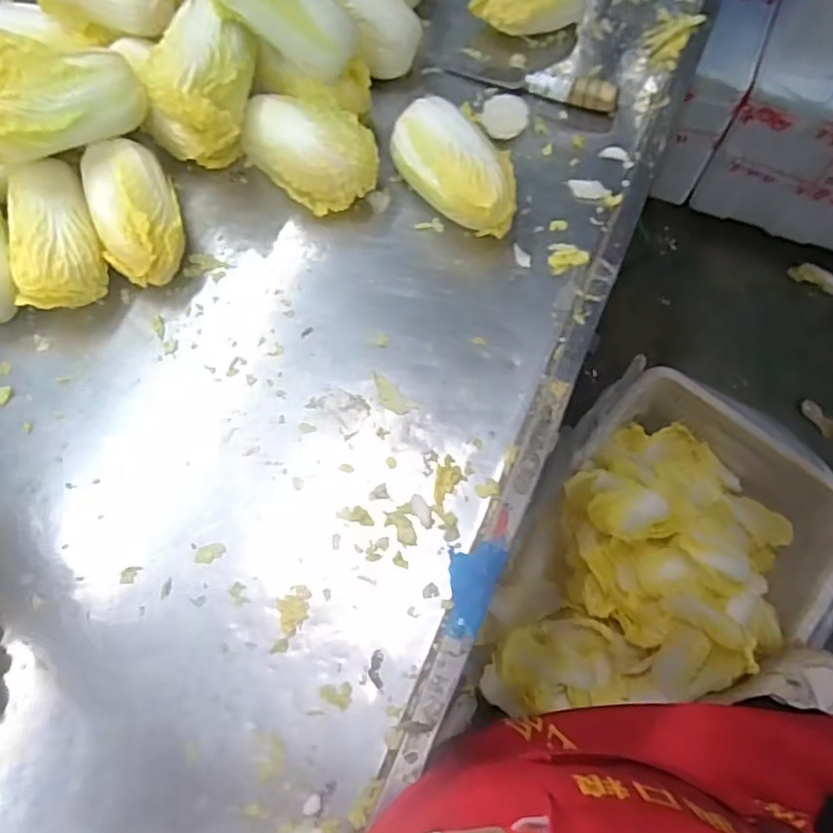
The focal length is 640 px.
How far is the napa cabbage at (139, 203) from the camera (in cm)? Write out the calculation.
Edge pixels: (114, 139), (158, 287)
Actual size parallel to the image plane ~ 14.0 cm
Apparent size = sqrt((158 - 114)**2 + (287 - 139)**2) = 154 px
Distance from the camera = focal length * actual size / apparent size = 640 * 14.0 / 154 = 58.2 cm
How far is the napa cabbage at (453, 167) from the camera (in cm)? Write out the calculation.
Edge pixels: (397, 117), (512, 221)
Actual size parallel to the image plane ~ 14.3 cm
Apparent size = sqrt((512 - 397)**2 + (221 - 117)**2) = 155 px
Distance from the camera = focal length * actual size / apparent size = 640 * 14.3 / 155 = 59.0 cm
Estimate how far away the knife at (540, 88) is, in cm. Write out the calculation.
Edge pixels: (443, 68), (616, 103)
Actual size parallel to the image plane ~ 18.1 cm
Apparent size = sqrt((616 - 443)**2 + (103 - 68)**2) = 177 px
Distance from the camera = focal length * actual size / apparent size = 640 * 18.1 / 177 = 65.4 cm
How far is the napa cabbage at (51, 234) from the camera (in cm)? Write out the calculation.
Edge pixels: (40, 160), (66, 308)
Actual size parallel to the image plane ~ 13.4 cm
Apparent size = sqrt((66 - 40)**2 + (308 - 160)**2) = 150 px
Distance from the camera = focal length * actual size / apparent size = 640 * 13.4 / 150 = 57.2 cm
